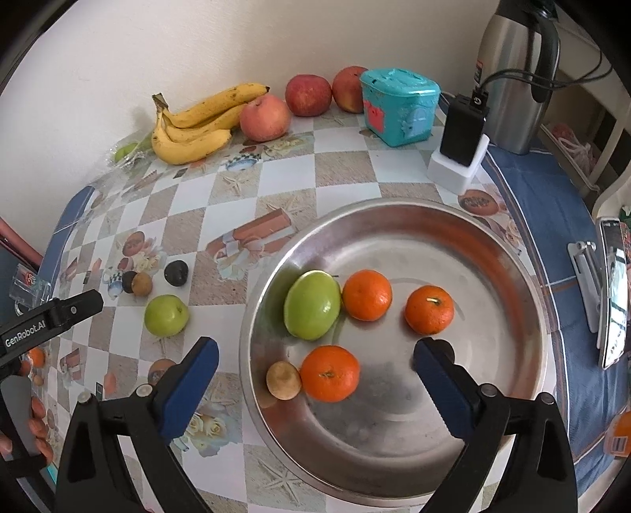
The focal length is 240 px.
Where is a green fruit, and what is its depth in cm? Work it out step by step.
Pixel: (312, 306)
Edge pixels: (296, 337), (328, 274)
Apparent size = √((328 - 296)² + (337 - 274)²) = 71 px
Physical size ≈ 5.0 cm
Depth = focal length · physical size / apparent size = 240 · 5.0 / 71 = 16.9 cm
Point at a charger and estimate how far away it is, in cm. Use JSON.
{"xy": [462, 134], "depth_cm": 17.1}
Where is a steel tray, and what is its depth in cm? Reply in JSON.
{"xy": [513, 276], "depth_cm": 14.9}
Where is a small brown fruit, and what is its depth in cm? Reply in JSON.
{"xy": [283, 380], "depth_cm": 14.7}
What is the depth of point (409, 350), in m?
0.168
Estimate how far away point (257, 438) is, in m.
0.155
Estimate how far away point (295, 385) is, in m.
0.146
